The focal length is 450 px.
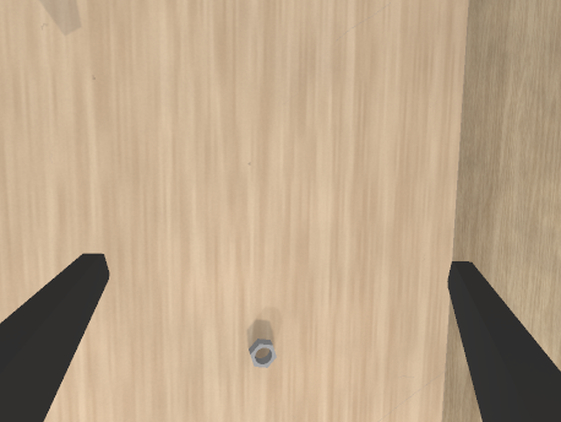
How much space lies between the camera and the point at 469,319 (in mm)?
109

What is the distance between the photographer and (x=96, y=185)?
0.548ft

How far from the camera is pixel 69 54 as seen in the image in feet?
0.517

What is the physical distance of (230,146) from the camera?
0.174m

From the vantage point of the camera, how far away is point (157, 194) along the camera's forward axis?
6.77 inches

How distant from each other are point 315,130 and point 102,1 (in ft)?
0.287

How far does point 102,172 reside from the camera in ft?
0.547

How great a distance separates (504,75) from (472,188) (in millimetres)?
138

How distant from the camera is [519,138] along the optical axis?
1.492 feet

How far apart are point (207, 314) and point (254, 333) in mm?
21

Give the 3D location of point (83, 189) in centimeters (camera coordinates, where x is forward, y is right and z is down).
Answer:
(16.6, -6.9, -0.8)

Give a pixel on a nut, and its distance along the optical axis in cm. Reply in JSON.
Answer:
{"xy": [266, 360], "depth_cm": 19.0}

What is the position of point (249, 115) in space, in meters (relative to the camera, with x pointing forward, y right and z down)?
(0.174, -0.012, -0.037)

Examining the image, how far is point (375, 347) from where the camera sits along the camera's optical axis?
0.669 ft
